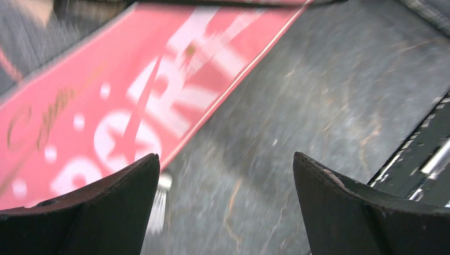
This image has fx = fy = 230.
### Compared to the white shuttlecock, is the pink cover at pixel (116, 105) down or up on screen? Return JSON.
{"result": "up"}

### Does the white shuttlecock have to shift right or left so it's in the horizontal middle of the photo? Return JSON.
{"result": "right"}

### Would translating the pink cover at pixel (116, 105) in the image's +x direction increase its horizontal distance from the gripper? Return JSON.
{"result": false}

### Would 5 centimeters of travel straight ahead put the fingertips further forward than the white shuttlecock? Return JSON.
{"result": true}

